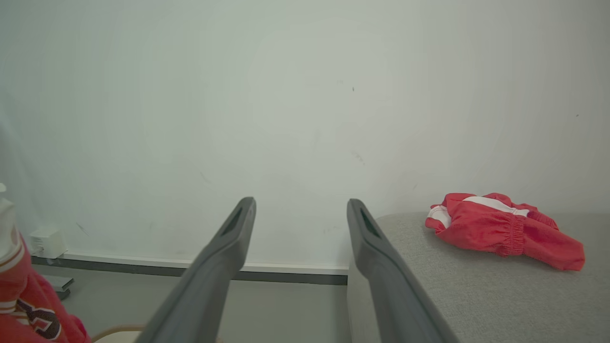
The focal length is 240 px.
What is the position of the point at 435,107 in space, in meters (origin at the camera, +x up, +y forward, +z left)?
(0.195, 0.543, -0.313)

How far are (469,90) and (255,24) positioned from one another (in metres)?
0.51

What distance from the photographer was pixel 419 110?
1.798 feet

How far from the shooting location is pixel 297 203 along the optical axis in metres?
0.67

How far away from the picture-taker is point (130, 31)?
0.52m

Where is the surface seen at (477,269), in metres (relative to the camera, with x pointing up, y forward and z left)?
(-0.113, 0.317, -0.244)

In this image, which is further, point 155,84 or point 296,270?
point 296,270

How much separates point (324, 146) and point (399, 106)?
0.20 metres

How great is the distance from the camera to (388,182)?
2.041ft

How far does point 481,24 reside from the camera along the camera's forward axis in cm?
47.2

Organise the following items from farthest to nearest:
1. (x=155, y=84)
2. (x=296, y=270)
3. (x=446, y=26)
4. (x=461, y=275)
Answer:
(x=296, y=270)
(x=155, y=84)
(x=446, y=26)
(x=461, y=275)

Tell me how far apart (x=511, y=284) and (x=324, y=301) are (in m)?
0.52

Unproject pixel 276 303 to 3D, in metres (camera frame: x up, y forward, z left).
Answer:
(-0.346, 0.696, 0.083)

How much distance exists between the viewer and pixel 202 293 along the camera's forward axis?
65 mm

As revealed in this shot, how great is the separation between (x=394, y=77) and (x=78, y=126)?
0.85 meters

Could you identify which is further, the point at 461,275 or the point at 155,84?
the point at 155,84

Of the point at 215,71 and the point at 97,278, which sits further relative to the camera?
the point at 97,278

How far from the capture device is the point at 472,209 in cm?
33.4

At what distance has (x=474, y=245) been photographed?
0.31 metres

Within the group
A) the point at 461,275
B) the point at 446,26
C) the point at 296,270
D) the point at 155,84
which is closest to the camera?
the point at 461,275

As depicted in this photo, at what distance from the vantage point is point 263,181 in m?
0.65

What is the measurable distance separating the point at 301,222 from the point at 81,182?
0.69 meters

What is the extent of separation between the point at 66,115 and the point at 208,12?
1.634 ft
